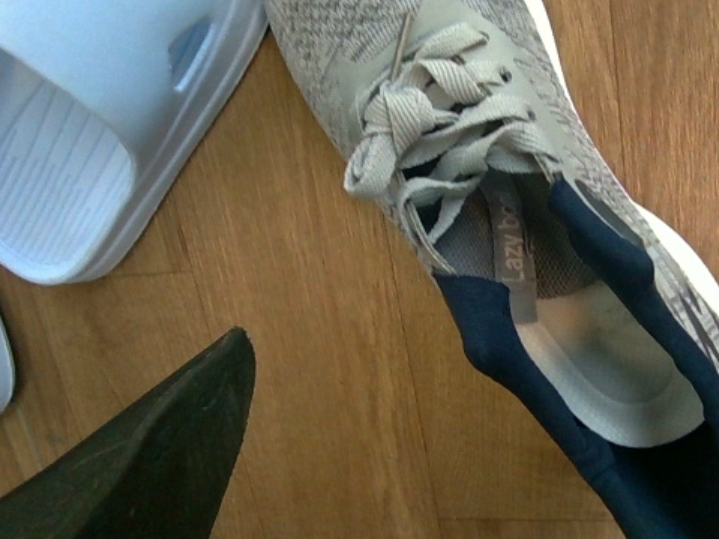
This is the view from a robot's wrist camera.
From the camera's view, which side of the sneaker should I push, left or right, to slide it away from the white slipper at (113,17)? -> left
If this image were rotated 180 degrees, on which side of the sneaker would the white slipper be, left or right? -> right
